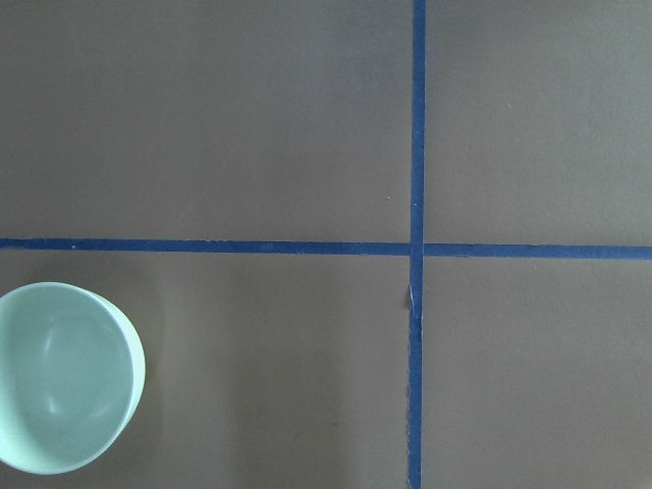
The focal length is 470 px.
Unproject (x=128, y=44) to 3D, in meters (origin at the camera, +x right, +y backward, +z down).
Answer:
(-0.173, -0.410, -0.173)

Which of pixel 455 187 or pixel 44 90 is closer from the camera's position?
pixel 455 187

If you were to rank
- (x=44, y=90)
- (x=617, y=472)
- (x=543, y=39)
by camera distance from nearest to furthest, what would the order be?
(x=617, y=472), (x=543, y=39), (x=44, y=90)

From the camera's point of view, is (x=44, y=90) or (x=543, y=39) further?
(x=44, y=90)

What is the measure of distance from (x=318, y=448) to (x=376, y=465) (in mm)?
47

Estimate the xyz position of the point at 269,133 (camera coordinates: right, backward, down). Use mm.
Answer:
(-48, -393, -91)

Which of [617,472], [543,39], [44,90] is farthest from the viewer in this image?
[44,90]

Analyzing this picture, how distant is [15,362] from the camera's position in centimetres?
37.8

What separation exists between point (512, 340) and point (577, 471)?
107mm

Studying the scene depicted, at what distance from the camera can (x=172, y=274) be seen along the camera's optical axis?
392mm

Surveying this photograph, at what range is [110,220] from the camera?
40.0 centimetres

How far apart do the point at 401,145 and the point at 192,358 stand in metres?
0.244

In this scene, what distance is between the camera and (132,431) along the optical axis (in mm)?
388

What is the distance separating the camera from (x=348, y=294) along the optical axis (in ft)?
1.239

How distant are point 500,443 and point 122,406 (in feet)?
0.969

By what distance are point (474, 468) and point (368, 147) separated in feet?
0.866

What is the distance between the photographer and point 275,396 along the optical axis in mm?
377

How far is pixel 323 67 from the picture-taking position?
1.288 ft

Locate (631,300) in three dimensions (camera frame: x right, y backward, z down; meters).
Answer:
(0.232, -0.359, 0.044)

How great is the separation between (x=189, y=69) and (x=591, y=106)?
0.330 metres

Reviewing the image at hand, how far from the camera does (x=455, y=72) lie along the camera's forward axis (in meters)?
0.383

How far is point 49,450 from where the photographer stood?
0.357 m
